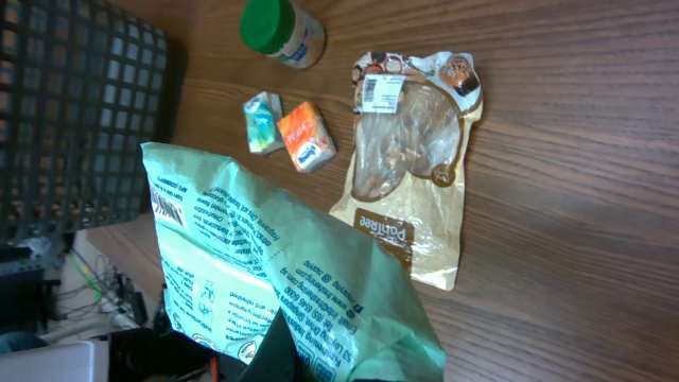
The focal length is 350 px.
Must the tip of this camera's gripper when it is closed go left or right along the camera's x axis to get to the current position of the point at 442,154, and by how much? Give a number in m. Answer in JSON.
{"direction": "right", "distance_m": 0.101}

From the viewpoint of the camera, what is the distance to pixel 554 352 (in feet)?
0.946

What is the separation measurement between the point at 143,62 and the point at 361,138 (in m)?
0.402

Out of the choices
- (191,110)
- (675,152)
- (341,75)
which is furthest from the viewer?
(191,110)

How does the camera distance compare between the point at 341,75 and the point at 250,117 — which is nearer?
the point at 341,75

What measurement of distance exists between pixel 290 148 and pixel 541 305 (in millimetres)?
308

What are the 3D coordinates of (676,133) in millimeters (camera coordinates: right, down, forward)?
(246, -41, 247)

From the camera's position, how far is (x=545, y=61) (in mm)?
295

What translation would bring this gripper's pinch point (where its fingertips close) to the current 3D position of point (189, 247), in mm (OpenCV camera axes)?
(-44, -17, 8)

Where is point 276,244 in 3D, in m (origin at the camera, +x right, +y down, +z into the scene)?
(-0.014, 0.013, 0.080)

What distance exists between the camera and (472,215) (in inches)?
12.94

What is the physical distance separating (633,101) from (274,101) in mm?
375

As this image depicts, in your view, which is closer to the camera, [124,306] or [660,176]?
[660,176]

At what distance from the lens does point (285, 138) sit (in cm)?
43.0

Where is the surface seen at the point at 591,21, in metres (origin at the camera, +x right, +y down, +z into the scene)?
(0.208, -0.137, 0.277)

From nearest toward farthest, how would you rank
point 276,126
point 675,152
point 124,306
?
point 675,152 < point 276,126 < point 124,306

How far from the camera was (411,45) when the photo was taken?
1.207 ft

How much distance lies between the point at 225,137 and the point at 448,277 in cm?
39.4

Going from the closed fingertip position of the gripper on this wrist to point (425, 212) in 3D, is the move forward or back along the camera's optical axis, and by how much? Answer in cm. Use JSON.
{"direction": "forward", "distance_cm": 23.4}

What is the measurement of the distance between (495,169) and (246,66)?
0.388 m

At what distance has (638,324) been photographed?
0.845 ft

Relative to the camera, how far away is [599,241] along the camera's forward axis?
0.271 m

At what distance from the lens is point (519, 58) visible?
0.307m

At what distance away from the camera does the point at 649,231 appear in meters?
0.254

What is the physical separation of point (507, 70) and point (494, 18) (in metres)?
0.053

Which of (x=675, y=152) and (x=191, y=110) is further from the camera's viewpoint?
(x=191, y=110)

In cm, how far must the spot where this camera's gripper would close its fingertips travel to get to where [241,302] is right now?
2.8
